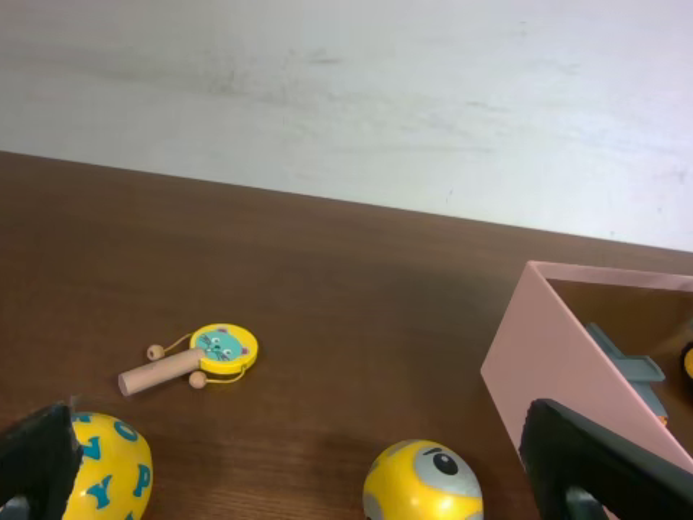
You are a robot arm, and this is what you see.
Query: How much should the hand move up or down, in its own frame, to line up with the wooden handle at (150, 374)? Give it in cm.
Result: The up/down offset of the wooden handle at (150, 374) from the tool axis, in the end effector's frame, is 13 centimeters down.
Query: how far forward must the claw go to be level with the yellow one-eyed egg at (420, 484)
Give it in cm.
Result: Estimated 8 centimeters.
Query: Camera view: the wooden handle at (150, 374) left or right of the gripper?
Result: Left, no doubt.
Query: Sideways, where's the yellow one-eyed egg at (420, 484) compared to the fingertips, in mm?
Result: For the yellow one-eyed egg at (420, 484): 54 millimeters right.
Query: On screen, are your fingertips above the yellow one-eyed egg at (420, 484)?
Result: Yes.
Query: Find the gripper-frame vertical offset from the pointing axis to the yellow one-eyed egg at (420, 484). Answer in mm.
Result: In the gripper's frame, the vertical correction needed to align with the yellow one-eyed egg at (420, 484) is 115 millimeters down.
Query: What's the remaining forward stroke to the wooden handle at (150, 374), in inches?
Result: 7 inches from the fingertips.
